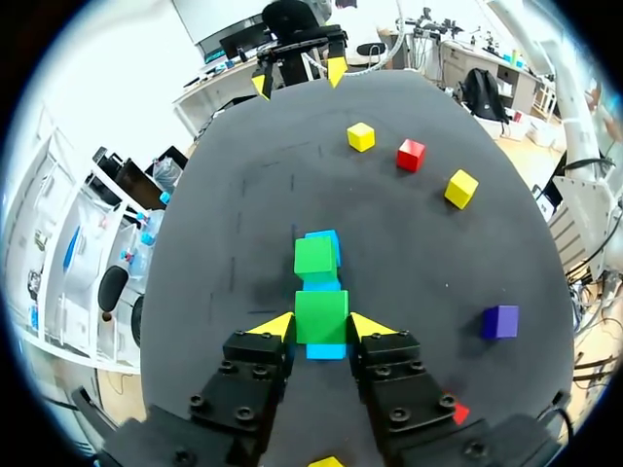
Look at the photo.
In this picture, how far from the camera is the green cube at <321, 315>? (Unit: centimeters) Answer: about 10.6 cm
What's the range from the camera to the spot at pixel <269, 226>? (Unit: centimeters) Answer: about 25.9 cm
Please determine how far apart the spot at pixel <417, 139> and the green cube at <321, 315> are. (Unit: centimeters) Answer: about 31.1 cm
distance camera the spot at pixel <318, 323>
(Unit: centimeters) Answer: about 10.4 cm
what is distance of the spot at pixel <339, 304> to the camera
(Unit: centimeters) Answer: about 10.9 cm
